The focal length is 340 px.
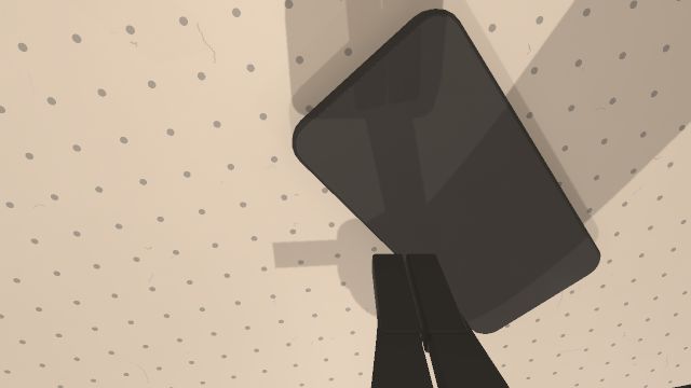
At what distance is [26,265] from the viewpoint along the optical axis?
14.1 cm

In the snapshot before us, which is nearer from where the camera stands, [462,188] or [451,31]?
[451,31]

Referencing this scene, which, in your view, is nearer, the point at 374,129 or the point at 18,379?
the point at 374,129

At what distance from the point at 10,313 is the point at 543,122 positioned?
239 mm

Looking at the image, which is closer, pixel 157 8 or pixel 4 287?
pixel 157 8

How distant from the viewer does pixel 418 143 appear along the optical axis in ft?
0.410

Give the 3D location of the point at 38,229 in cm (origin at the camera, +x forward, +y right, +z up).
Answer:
(13.4, -12.0, -1.4)

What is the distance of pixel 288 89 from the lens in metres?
0.120

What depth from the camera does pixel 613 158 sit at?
0.479 ft

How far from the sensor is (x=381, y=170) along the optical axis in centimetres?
12.8

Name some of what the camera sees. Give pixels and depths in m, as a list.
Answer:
- phone (448, 172): 0.132 m

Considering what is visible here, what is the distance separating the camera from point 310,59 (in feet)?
0.382

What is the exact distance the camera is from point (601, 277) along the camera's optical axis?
17.7 centimetres

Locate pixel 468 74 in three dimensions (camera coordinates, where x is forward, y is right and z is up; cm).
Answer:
(11.6, 4.1, 4.0)

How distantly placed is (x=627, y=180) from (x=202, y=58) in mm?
180

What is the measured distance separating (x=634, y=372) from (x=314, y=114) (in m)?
0.260

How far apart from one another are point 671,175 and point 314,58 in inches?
6.43

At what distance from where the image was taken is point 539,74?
0.415ft
